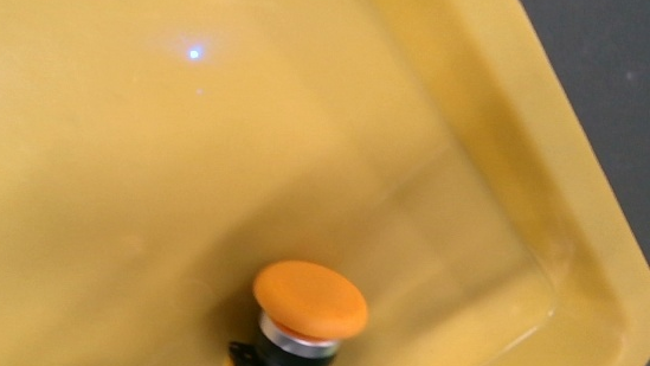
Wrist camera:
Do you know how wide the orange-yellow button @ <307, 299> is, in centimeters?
~3.9 centimeters
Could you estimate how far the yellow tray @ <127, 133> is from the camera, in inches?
~5.7 inches
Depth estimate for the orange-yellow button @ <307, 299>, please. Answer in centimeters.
~14.6 centimeters
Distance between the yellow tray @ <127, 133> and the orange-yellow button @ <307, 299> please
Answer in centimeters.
~7.8 centimeters
